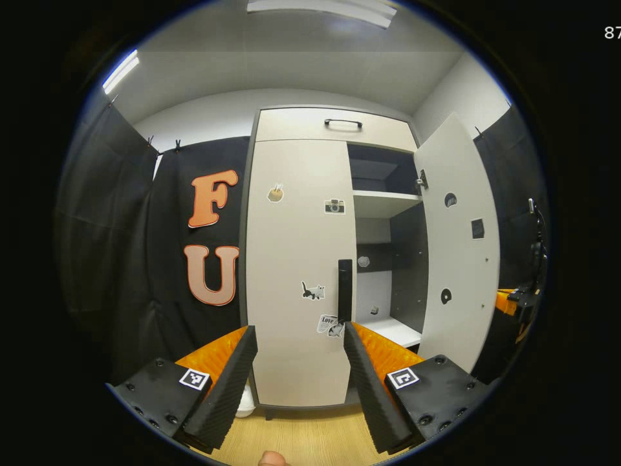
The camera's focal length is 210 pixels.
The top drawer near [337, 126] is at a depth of 52 centimeters.
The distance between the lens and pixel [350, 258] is 44 centimeters.
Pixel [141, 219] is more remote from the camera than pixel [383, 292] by 16 centimeters.
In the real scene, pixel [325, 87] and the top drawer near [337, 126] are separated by 175 centimeters, point to point.
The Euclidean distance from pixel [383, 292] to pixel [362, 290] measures 8 centimeters.
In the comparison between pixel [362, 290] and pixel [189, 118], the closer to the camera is pixel [362, 290].
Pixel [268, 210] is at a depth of 46 centimeters.
